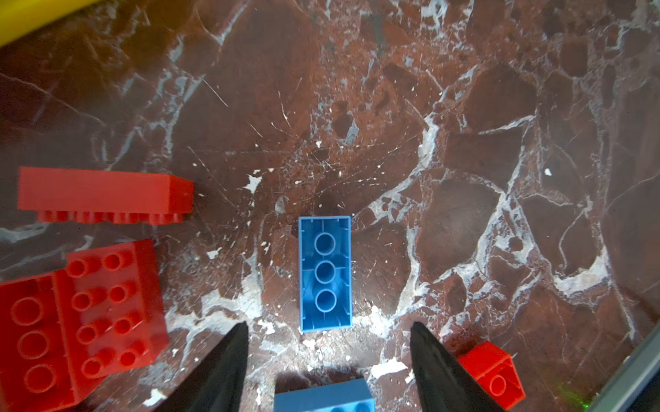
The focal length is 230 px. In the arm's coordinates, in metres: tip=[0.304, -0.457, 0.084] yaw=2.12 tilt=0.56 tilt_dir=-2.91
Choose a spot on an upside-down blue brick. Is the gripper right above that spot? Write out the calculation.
Upside-down blue brick: at (325, 273)
Where the gripper would land: (314, 297)
Offset right in the picture ≈ 0.007 m
Offset up in the picture ≈ 0.013 m
Picture right, in the arm's axes = (cos(yaw), sin(yaw)) = (cos(2.12), sin(2.12)) = (-0.522, 0.853)
Picture up, in the arm's axes = (-sin(yaw), cos(yaw)) = (-0.853, -0.522)
Move = offset right × picture right + offset up × picture up = 0.007 × (-0.522, 0.853) + 0.013 × (-0.853, -0.522) = (-0.015, -0.001) m
Target = tip + move = (0.304, -0.457) + (-0.015, -0.001) = (0.289, -0.458) m
Distance to move = √((-0.015)² + (-0.001)²) = 0.015 m
Lined up (within 0.02 m)? 0.015 < 0.02, so yes
